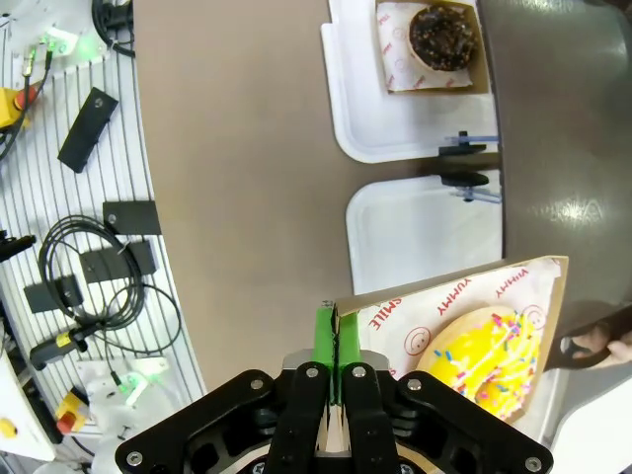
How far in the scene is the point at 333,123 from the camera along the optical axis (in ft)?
1.408

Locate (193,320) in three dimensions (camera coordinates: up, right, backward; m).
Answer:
(-0.107, -0.175, -0.478)

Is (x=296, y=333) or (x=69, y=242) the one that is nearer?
(x=296, y=333)

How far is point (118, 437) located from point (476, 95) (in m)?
0.773

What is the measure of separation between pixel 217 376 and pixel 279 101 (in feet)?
1.313

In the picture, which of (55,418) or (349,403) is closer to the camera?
(349,403)

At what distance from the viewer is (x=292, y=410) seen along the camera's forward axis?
3.42 inches

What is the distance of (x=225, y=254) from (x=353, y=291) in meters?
0.175

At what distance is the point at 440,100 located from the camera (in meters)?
0.418

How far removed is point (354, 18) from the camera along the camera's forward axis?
38.8 cm

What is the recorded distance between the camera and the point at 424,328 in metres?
0.167

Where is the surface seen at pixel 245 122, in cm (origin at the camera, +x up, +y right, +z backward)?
(15.1, -8.9, -42.2)

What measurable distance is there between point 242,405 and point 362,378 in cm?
3.5

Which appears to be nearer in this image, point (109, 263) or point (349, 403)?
point (349, 403)

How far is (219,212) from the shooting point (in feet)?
1.464

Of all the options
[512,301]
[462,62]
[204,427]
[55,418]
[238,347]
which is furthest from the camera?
[55,418]

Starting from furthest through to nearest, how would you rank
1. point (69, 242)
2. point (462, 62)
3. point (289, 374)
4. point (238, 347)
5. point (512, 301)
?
point (69, 242), point (238, 347), point (462, 62), point (512, 301), point (289, 374)

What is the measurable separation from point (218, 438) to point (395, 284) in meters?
0.416

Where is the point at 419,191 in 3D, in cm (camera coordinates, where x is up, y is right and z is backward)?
(6.8, 13.0, -43.9)

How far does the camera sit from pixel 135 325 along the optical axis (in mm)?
626

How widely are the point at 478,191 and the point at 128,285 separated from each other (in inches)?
23.39

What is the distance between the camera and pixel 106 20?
0.456m

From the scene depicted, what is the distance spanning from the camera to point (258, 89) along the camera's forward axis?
41.3 centimetres
